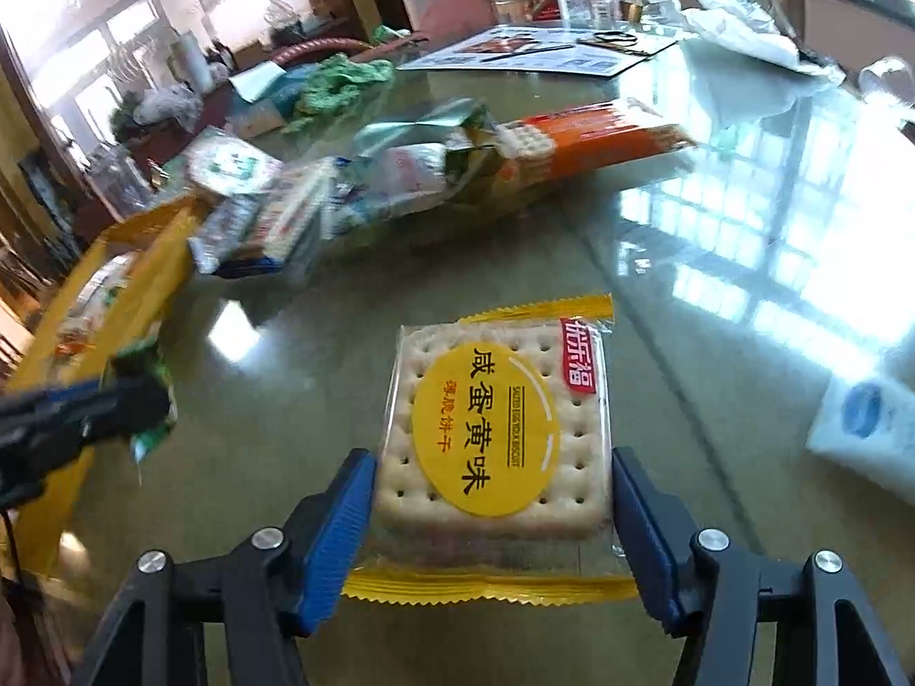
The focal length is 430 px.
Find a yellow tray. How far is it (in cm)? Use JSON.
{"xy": [164, 266], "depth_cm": 23.0}
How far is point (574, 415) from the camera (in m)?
0.117
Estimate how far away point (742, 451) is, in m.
0.140
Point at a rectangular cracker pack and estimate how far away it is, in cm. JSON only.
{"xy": [493, 465], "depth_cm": 11.1}
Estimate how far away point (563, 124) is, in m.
0.228
